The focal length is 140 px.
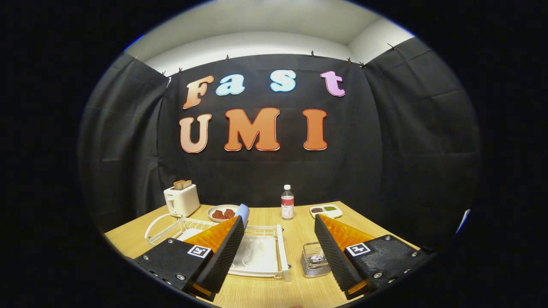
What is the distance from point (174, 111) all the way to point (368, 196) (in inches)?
64.48

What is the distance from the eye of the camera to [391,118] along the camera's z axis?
2.174 ft

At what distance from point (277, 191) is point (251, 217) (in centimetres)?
26.8

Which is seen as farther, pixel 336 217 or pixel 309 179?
pixel 309 179

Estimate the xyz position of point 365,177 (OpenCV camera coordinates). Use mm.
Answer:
(577, 135, 801)

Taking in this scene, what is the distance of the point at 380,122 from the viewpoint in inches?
30.17

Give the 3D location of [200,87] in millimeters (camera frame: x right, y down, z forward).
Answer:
(-611, -649, 824)

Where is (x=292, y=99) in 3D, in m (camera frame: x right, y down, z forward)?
(0.089, -0.439, 0.821)

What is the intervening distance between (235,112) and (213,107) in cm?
18.2

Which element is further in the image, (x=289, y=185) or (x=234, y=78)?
(x=234, y=78)

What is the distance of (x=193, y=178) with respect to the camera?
0.84 meters

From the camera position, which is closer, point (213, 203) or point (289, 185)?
point (289, 185)

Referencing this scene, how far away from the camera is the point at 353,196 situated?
0.82 metres

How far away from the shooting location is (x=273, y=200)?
839 millimetres

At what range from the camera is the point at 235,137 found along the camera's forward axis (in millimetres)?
831

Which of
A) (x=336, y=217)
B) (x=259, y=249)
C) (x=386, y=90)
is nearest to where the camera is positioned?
(x=259, y=249)

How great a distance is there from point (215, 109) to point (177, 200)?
2.275ft

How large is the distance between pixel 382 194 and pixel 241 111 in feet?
3.78

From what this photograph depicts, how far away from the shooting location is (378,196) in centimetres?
78.0

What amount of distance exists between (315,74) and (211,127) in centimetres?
85.5

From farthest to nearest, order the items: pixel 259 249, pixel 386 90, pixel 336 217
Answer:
pixel 386 90 → pixel 336 217 → pixel 259 249

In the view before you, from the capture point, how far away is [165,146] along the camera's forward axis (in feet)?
2.75

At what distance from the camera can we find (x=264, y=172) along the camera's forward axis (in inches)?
32.93
